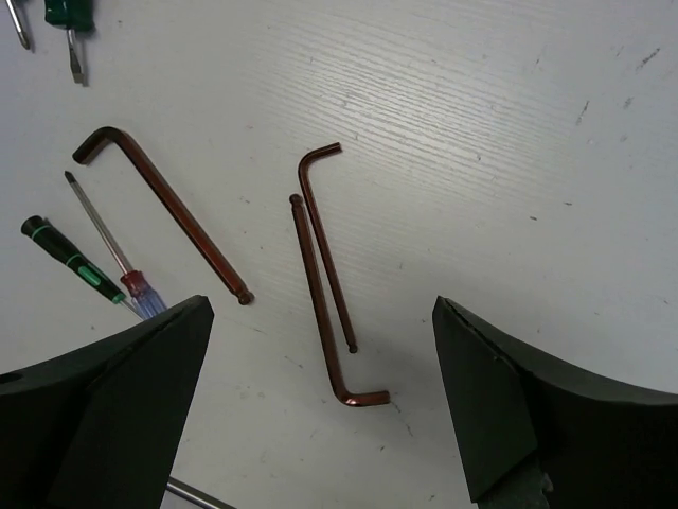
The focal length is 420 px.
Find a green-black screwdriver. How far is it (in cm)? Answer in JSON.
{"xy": [38, 228], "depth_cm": 33.0}
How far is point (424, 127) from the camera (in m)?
0.271
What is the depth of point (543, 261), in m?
0.267
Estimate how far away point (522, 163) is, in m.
0.262
